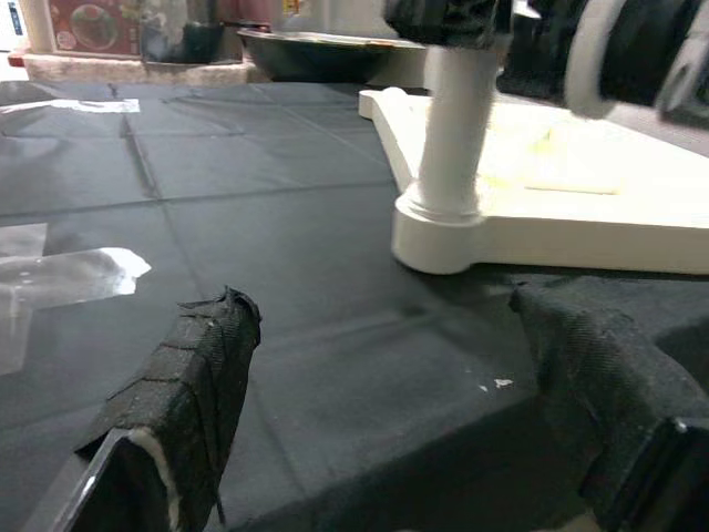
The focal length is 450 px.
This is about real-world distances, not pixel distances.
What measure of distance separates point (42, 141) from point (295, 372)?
417mm

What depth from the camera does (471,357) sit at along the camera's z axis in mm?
222

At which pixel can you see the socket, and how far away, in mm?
(443, 239), 263 mm

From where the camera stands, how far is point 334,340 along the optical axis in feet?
0.730

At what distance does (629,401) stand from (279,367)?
0.516 ft

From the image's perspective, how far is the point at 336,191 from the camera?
0.405 m

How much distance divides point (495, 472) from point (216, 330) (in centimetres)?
15.3

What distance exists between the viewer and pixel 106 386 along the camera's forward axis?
0.181 metres

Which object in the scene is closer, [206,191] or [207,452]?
[207,452]

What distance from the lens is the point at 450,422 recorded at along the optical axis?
7.27 inches

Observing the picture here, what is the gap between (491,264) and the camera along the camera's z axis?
0.299 meters

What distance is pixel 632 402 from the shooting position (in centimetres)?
6.6

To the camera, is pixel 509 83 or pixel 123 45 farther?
pixel 123 45

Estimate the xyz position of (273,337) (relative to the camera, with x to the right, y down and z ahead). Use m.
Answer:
(-0.042, 0.035, 0.219)

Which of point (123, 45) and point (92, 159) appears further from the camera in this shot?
point (123, 45)

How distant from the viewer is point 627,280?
0.278 metres

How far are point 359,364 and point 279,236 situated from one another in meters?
0.137

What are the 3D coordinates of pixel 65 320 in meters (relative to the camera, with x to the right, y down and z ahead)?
(-0.140, 0.026, 0.213)
